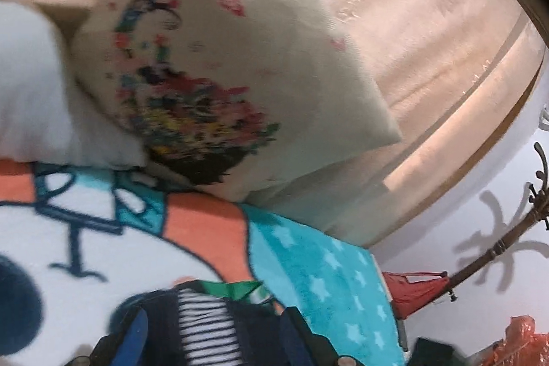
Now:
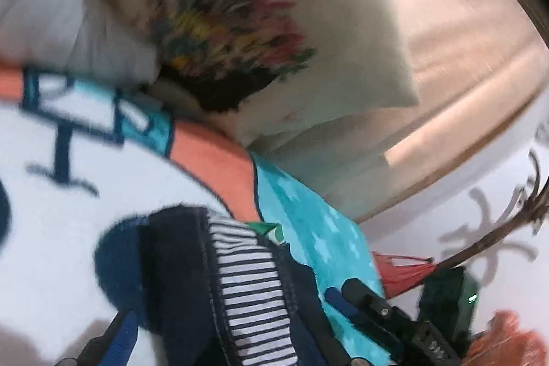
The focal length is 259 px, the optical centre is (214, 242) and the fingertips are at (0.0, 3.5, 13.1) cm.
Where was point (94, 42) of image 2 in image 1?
[86, 142]
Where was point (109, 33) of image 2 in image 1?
[97, 132]
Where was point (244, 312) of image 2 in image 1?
out of view
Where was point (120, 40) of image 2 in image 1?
[107, 134]
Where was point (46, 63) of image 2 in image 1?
[48, 165]
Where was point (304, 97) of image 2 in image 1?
[279, 162]
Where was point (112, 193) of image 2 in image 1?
[118, 278]
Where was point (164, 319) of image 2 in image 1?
out of view
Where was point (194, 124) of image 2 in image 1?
[187, 195]
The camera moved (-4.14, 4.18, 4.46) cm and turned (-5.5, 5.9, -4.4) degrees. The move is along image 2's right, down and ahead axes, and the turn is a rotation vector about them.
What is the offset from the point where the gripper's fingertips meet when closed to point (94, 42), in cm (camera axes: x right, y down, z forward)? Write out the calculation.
Same point in image 1: (86, 142)
Lens distortion: too large to triangulate
Depth ≈ 16.3 cm
Right of the camera ≈ -10.8 cm
Down from the camera ≈ -18.2 cm
From the fingertips = (right, down, depth) - fingertips = (-10.8, -18.2, 16.3) - (0.0, 3.5, 13.1) = (-10.8, -21.7, 3.2) cm
Between the fingers? no
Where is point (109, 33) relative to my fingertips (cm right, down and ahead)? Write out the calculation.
Same point in image 1: (97, 132)
Lens distortion: too large to triangulate
Depth ≈ 16.5 cm
Right of the camera ≈ -9.6 cm
Down from the camera ≈ -19.4 cm
From the fingertips = (right, down, depth) - fingertips = (-9.6, -19.4, 16.5) - (0.0, 3.5, 13.1) = (-9.6, -22.9, 3.4) cm
Between the fingers? no
